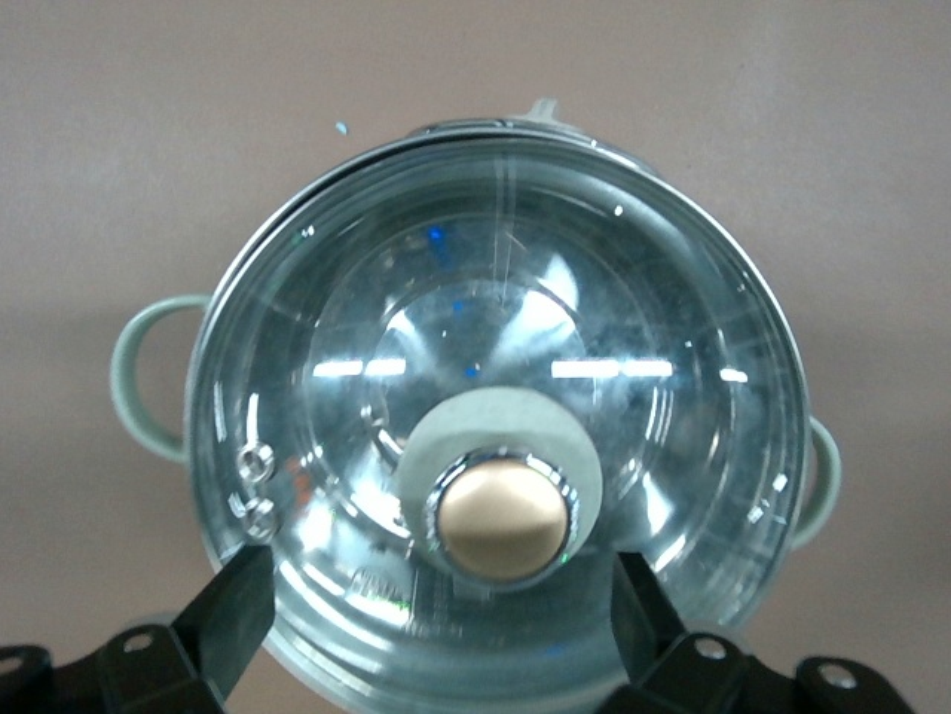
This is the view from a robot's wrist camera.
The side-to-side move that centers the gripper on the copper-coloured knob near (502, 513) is 1.7 cm to the right.
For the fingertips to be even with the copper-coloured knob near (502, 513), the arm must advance 0.9 cm.
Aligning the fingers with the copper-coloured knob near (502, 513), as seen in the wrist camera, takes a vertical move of 1.7 cm up.
